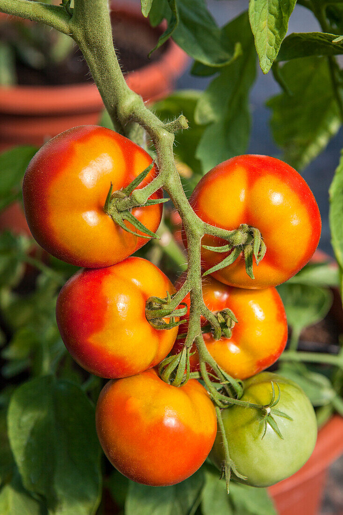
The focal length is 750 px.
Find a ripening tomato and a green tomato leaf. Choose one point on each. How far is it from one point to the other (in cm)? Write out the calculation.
Ripening tomato: pixel (84, 196), depth ≈ 32.3 cm
Green tomato leaf: pixel (229, 101), depth ≈ 48.1 cm
Gap in the image plane ≈ 10.5 cm
Depth gap = 48.1 - 32.3 = 15.8 cm
Straight-line distance = √(gap in the image plane² + depth gap²) = √(10.5² + 15.8²) = 19.0 cm
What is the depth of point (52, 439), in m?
0.44
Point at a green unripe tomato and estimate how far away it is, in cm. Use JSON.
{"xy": [270, 447], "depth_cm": 36.5}
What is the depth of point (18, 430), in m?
0.45
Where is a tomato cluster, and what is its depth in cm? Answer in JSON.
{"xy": [126, 285], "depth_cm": 33.9}
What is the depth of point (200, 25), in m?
0.45
